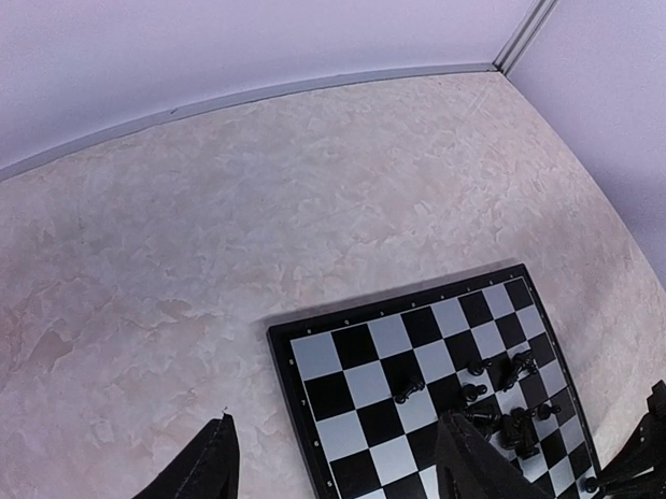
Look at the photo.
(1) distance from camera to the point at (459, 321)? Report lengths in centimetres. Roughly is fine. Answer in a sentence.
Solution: The range from the camera to the point at (459, 321) is 33 cm.
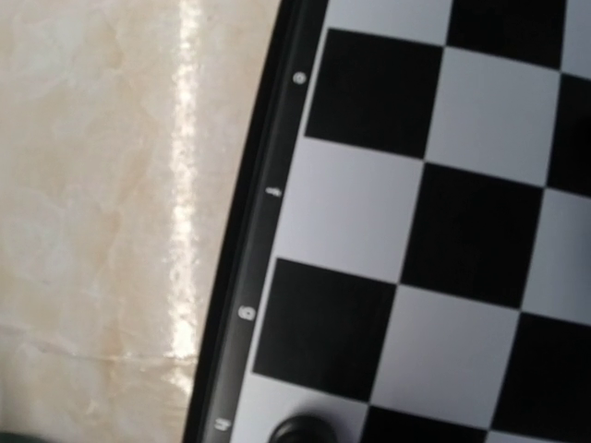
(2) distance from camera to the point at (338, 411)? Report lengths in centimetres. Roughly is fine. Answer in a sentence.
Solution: The range from the camera to the point at (338, 411) is 12 cm.
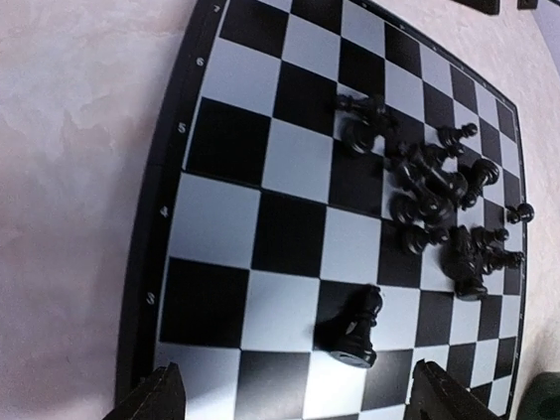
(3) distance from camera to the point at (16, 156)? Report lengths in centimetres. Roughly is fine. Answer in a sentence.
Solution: The range from the camera to the point at (16, 156) is 11 cm.
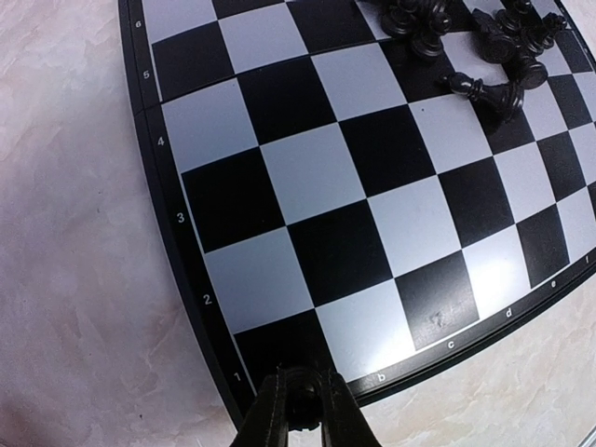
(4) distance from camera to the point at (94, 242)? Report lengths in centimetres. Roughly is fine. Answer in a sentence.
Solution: The range from the camera to the point at (94, 242) is 13 cm.
